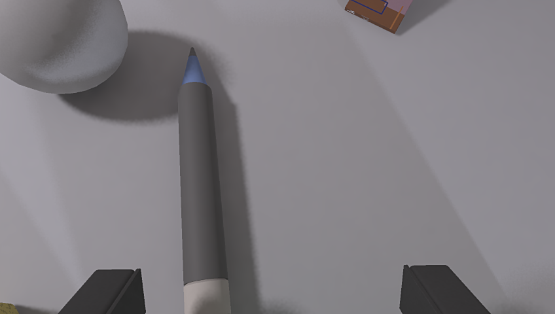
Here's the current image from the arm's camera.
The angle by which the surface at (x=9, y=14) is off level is 38°.
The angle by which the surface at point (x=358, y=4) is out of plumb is 65°.
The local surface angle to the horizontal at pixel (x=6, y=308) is 90°.
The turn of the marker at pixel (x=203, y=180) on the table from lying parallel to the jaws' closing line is 82°.
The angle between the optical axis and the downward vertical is 28°.
